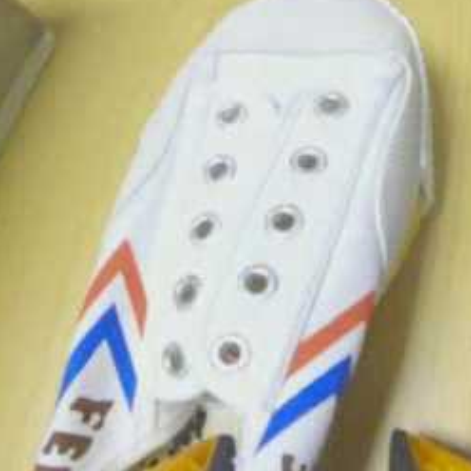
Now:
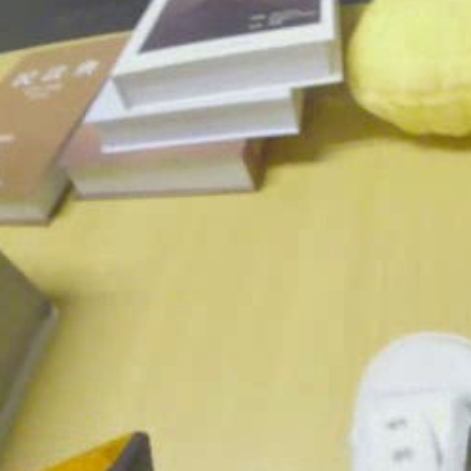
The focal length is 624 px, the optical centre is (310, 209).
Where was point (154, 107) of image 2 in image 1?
out of view
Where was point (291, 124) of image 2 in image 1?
out of view
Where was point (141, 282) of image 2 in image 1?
out of view
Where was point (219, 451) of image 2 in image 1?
hidden
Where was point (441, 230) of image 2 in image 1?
out of view
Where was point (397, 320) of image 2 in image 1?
out of view
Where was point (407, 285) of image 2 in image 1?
out of view
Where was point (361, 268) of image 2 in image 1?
out of view
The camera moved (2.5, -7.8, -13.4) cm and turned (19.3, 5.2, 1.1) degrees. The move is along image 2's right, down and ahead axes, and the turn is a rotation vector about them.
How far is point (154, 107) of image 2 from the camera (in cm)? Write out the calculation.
In image 1: out of view, so can't triangulate
Depth ≈ 45.5 cm
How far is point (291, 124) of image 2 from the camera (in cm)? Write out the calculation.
In image 1: out of view, so can't triangulate
Depth ≈ 45.5 cm
